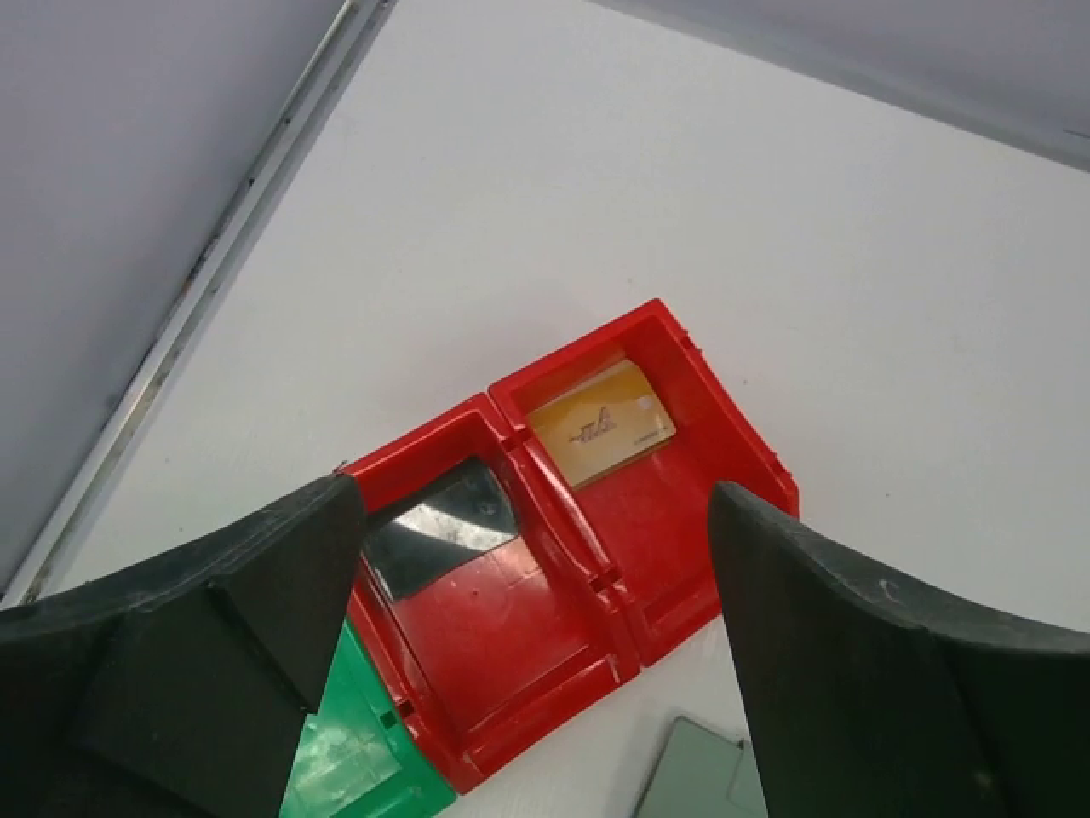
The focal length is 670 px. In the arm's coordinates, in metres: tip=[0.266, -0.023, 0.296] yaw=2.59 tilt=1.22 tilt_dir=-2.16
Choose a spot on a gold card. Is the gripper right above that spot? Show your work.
Gold card: at (610, 418)
Where the gripper would land: (499, 577)
Offset right in the picture ≈ 0.069 m
Offset up in the picture ≈ 0.101 m
Picture right, in the arm's axes = (cos(yaw), sin(yaw)) = (cos(2.59), sin(2.59)) = (-0.852, 0.524)
Picture up, in the arm's axes = (-sin(yaw), cos(yaw)) = (-0.524, -0.852)
Move = offset right * picture right + offset up * picture up = 0.069 * (-0.852, 0.524) + 0.101 * (-0.524, -0.852) = (-0.112, -0.050) m
Target = tip + move = (0.266, -0.023) + (-0.112, -0.050) = (0.154, -0.073) m
Distance to move = sqrt((-0.112)^2 + (-0.050)^2) = 0.123 m
Lined up (within 0.02 m)? 0.123 >= 0.02, so no
